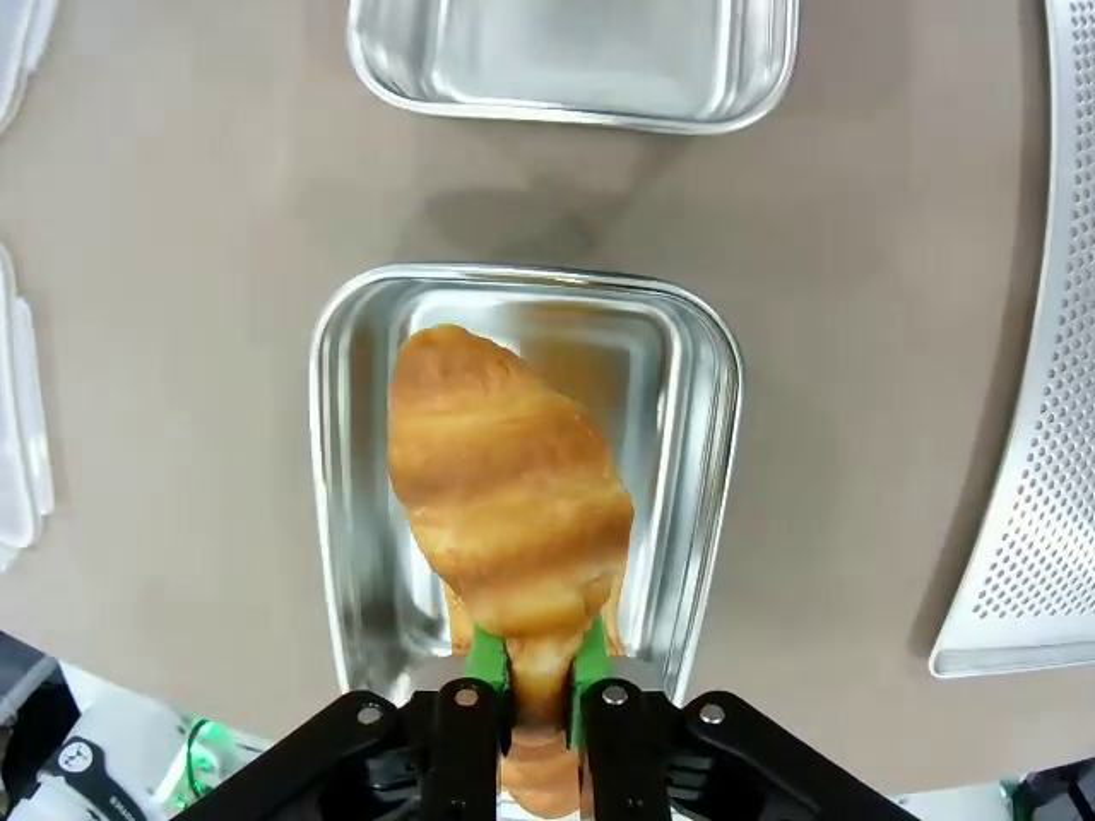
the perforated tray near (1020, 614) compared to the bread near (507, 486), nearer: The bread
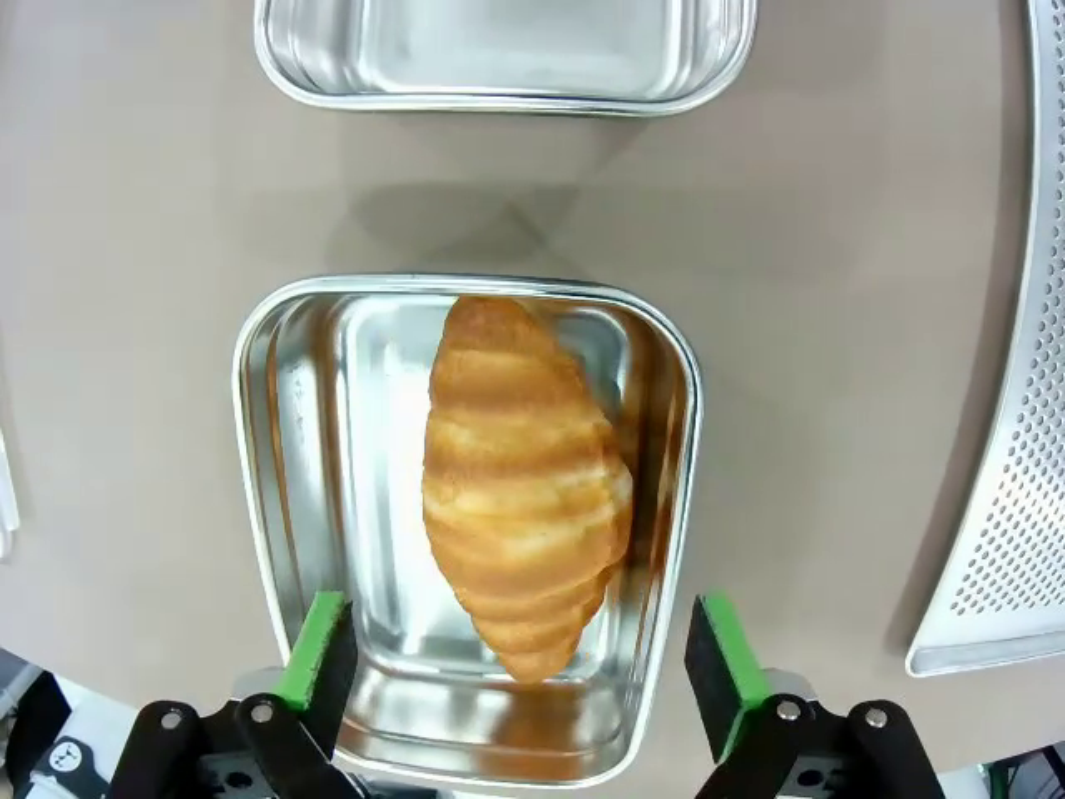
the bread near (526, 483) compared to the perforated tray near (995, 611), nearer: The bread
